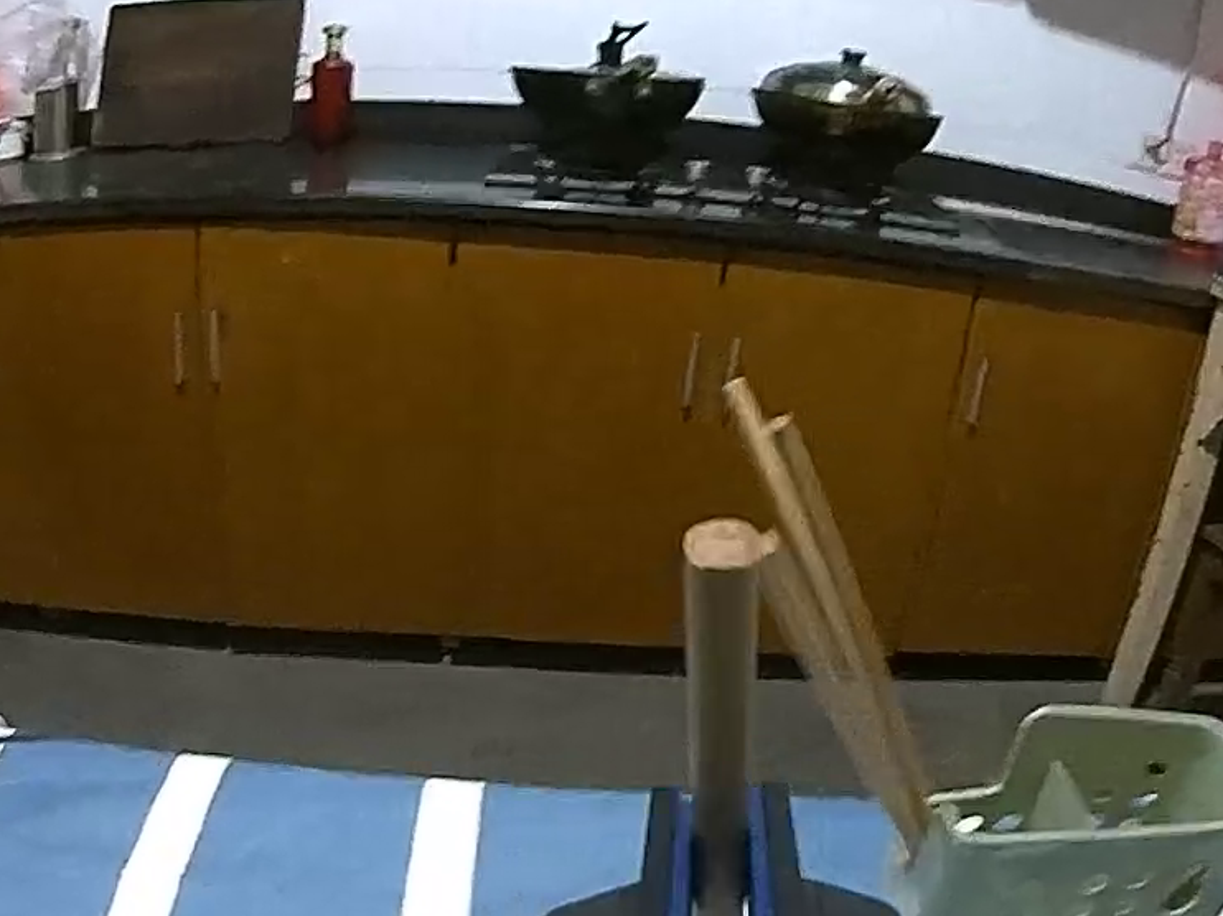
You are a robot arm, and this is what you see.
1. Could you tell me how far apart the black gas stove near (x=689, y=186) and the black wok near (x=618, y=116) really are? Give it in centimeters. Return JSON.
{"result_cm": 15.4}
